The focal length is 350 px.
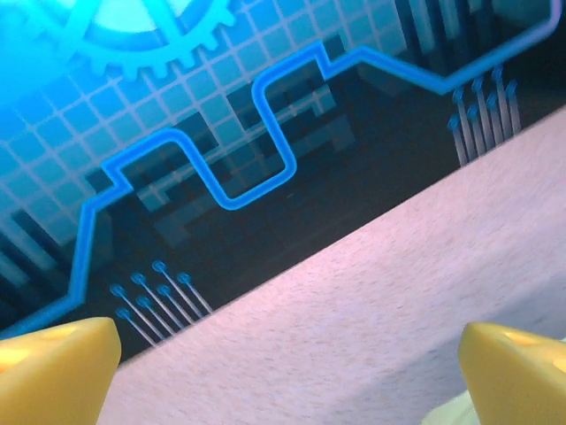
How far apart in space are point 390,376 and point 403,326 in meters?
0.06

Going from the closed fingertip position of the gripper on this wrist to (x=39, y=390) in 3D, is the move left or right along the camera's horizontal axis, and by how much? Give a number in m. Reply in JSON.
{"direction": "left", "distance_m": 0.049}

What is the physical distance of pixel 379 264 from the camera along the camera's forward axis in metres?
0.50

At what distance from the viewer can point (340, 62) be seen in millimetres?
477

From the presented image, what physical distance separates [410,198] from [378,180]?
7.3 centimetres

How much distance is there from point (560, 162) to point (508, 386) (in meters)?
0.57

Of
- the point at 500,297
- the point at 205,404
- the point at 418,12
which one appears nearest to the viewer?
the point at 500,297

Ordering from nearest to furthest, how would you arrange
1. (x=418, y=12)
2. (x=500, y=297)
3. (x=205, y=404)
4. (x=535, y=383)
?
(x=535, y=383) < (x=500, y=297) < (x=205, y=404) < (x=418, y=12)

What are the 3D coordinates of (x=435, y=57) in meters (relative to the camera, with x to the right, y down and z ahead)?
(0.227, -0.230, 0.508)

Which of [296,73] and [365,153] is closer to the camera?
[296,73]

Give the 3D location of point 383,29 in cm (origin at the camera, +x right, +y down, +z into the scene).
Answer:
(13.9, -25.3, 47.4)

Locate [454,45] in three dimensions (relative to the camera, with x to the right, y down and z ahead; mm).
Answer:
(255, -248, 508)

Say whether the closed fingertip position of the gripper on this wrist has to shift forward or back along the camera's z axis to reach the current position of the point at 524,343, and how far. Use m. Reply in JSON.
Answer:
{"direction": "back", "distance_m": 0.018}

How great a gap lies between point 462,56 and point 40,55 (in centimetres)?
56.8

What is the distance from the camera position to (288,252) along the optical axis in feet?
1.88

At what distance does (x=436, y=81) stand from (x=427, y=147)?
101mm

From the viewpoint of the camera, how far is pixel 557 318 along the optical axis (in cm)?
33.4

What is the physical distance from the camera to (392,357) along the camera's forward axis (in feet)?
1.24

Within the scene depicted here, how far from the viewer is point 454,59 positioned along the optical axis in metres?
0.52

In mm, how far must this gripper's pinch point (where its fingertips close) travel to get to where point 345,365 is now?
342

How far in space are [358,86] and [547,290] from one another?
343 mm

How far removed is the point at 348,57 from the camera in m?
0.48

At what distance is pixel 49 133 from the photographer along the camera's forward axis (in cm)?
42.4

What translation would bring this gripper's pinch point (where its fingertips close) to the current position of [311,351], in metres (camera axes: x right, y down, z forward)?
(0.035, 0.141, 0.338)

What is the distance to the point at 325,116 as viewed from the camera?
50.1cm

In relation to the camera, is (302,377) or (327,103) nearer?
(302,377)

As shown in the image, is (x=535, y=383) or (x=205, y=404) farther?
(x=205, y=404)
